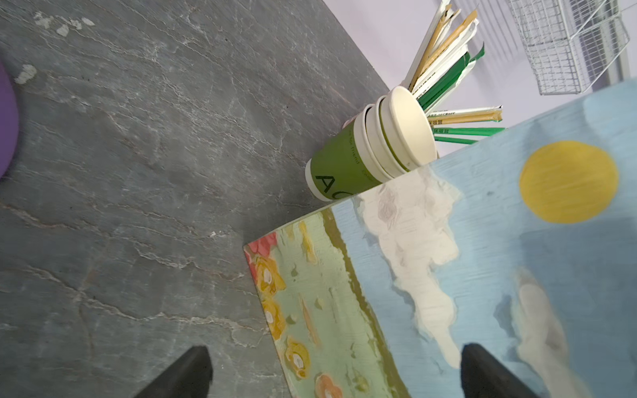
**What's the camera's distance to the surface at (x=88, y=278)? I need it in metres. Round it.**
Roughly 0.18 m

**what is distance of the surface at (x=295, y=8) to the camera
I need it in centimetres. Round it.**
Roughly 47 cm

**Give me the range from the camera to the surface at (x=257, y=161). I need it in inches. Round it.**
Roughly 12 in

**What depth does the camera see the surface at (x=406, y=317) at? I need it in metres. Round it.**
Roughly 0.16 m

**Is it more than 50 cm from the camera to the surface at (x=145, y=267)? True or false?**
False

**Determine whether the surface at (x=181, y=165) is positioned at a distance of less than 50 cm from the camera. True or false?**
True

